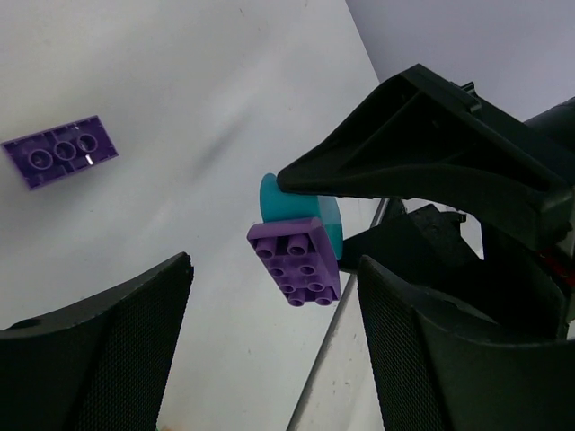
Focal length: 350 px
> Give me the range from the camera to the spot at (128,163). [mm]
About 286 mm
> please estimate depth for the spot at (225,352)
[mm]
About 347 mm
> Tell me the distance from the camera to the spot at (282,348). [mm]
About 408 mm
